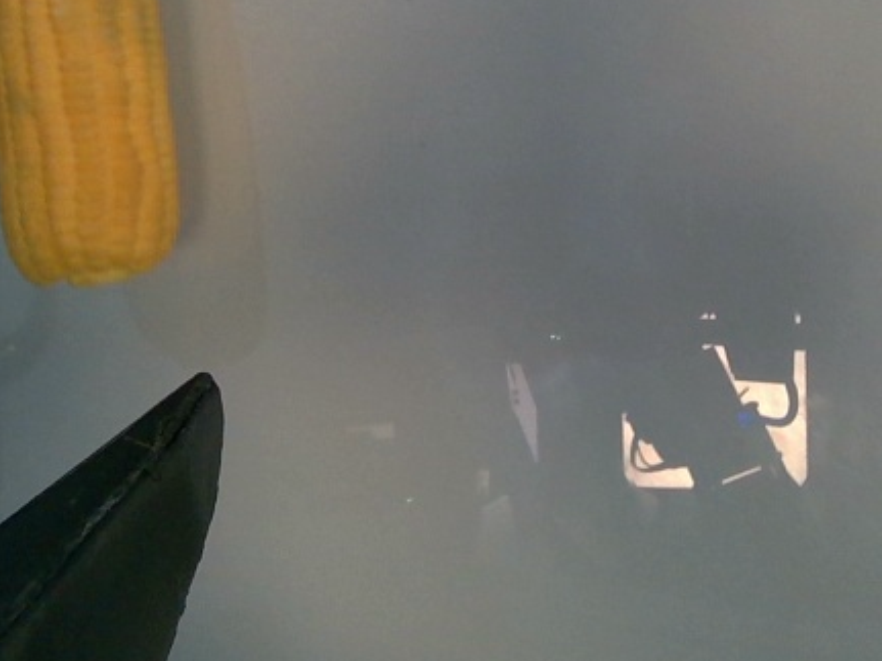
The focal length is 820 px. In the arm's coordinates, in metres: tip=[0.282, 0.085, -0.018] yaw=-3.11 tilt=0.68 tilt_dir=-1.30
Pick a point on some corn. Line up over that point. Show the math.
Corn: pixel (76, 13)
Going straight down, the gripper lands at: (602, 365)
Offset right in the image ≈ -0.144 m
Offset up in the image ≈ 0.095 m
Image right, in the arm's axes = (cos(yaw), sin(yaw)) = (cos(-3.11), sin(-3.11)) = (-1.000, -0.032)
Image up, in the arm's axes = (-sin(yaw), cos(yaw)) = (0.032, -1.000)
Move = offset right * image right + offset up * image up = -0.144 * (-1.000, -0.032) + 0.095 * (0.032, -1.000) = (0.147, -0.090) m
Goal = tip + move = (0.282, 0.085) + (0.147, -0.090) = (0.429, -0.005) m
Length of the move = sqrt(0.147^2 + (-0.090)^2) = 0.172 m
Lined up before the move (within 0.02 m)? 0.172 >= 0.02, so no
